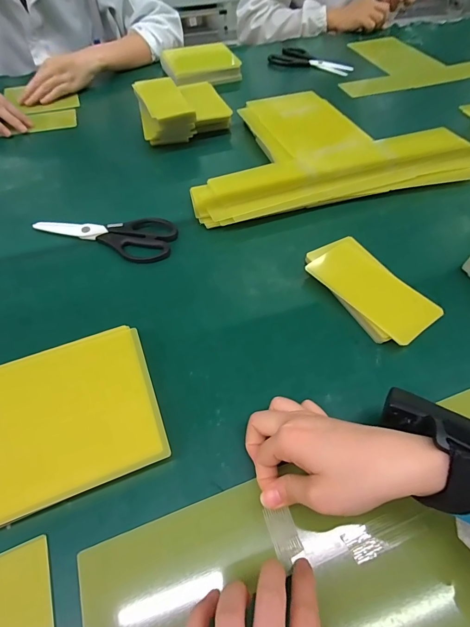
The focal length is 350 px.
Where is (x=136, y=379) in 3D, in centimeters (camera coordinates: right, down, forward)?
(-9.0, 6.0, 31.5)

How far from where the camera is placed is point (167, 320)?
0.371 meters

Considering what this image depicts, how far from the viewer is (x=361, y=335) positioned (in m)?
0.362

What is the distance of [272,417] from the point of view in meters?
0.277

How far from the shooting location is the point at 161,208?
0.482 metres

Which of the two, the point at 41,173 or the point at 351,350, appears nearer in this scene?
the point at 351,350

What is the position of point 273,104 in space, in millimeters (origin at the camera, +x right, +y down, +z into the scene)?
(69, -377, 622)

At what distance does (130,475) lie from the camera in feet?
0.912

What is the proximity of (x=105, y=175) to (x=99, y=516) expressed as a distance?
1.601 ft

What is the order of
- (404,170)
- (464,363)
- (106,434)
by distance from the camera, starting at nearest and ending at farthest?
(106,434)
(464,363)
(404,170)

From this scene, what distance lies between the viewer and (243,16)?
90.7cm

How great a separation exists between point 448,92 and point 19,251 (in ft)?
2.967

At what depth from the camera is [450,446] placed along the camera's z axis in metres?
0.206

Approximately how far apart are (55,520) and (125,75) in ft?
2.854

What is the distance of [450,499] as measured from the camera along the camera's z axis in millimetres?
203

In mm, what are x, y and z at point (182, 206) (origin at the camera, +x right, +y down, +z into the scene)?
(-72, -149, 480)

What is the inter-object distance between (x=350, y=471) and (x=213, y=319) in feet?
0.677

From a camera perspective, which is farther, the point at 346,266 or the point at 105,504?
the point at 346,266

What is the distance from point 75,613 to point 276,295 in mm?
314

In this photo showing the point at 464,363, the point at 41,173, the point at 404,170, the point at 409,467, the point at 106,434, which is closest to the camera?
the point at 409,467

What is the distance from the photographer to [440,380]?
0.332 meters

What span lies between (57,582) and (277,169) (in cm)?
51.1
